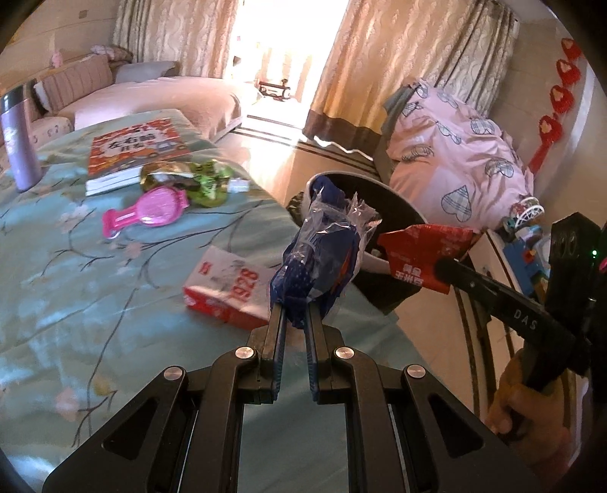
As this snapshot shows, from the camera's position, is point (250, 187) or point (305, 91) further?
point (305, 91)

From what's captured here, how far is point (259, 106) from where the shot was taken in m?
2.303

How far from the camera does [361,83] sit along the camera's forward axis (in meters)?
1.438

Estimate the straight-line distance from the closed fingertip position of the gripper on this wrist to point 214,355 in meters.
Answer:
0.083

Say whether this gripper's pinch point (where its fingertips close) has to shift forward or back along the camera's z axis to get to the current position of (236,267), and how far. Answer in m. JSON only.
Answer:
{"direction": "forward", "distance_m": 0.059}

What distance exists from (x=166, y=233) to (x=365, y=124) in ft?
6.324

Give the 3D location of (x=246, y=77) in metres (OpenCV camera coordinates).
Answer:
(-0.641, -2.423, 2.612)

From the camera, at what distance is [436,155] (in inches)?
37.89

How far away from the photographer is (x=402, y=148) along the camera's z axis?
3.813ft

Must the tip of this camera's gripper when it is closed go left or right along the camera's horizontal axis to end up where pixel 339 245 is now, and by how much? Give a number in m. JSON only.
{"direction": "right", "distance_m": 0.025}

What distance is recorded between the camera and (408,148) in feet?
3.695

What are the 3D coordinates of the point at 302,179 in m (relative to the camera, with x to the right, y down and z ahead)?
(0.062, -0.413, 1.330)

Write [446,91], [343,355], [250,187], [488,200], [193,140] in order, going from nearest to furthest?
[343,355], [250,187], [193,140], [488,200], [446,91]

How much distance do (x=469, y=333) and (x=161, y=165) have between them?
1.293 metres

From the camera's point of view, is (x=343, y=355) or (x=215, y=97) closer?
(x=343, y=355)

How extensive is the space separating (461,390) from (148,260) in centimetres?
108.5

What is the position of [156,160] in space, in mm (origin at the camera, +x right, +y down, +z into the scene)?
(-184, -122, 263)

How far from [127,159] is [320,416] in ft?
1.233

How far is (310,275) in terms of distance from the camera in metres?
0.116

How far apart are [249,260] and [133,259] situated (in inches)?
4.76

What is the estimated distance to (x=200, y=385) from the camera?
6.3 centimetres

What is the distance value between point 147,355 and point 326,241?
0.523 feet

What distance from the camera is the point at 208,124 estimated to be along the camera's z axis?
1.011 m

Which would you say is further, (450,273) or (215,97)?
(215,97)

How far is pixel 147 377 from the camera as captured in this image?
133 millimetres

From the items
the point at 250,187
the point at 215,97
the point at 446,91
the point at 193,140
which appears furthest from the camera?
the point at 446,91

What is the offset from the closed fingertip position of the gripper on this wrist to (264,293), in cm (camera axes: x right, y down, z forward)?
(-2.1, -0.1, 5.1)
